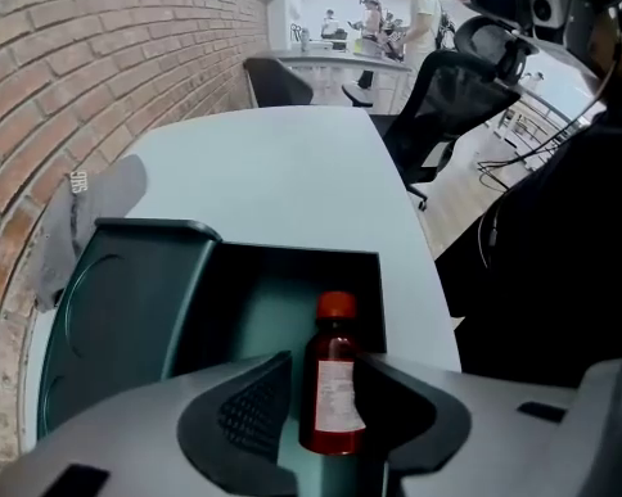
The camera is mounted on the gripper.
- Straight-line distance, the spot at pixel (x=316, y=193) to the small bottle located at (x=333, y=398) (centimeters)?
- 22.8 cm
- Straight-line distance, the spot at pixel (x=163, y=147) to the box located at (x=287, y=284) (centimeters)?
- 44.0 cm
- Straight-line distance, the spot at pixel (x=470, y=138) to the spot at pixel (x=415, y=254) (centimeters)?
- 305.2 cm
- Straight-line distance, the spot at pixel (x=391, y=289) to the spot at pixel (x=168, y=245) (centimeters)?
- 19.9 cm
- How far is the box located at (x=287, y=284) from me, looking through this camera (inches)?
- 7.2 in
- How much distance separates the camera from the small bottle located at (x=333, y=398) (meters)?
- 0.093 m
